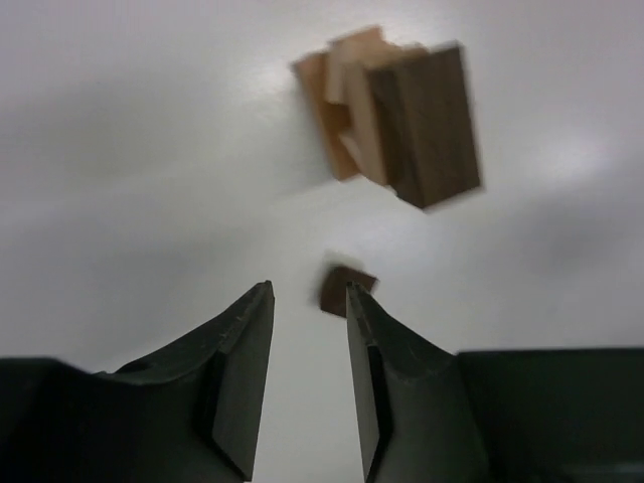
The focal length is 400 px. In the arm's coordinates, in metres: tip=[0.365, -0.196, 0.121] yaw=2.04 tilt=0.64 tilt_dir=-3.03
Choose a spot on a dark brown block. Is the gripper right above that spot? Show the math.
Dark brown block: at (419, 91)
Where the gripper would land: (270, 225)
Gap right in the picture ≈ 0.044 m
Gap up in the picture ≈ 0.072 m
Picture right, in the arm's axes = (cos(yaw), sin(yaw)) = (cos(2.04), sin(2.04)) = (-0.452, 0.892)
Picture up, in the arm's axes = (-sin(yaw), cos(yaw)) = (-0.892, -0.452)
Move = gap right × picture right + gap up × picture up = 0.044 × (-0.452, 0.892) + 0.072 × (-0.892, -0.452) = (-0.084, 0.007) m
Goal = tip + move = (0.365, -0.196) + (-0.084, 0.007) = (0.281, -0.189) m
Length of the move = √((-0.084)² + 0.007²) = 0.084 m
Lined up (within 0.02 m)? 0.084 ≥ 0.02, so no
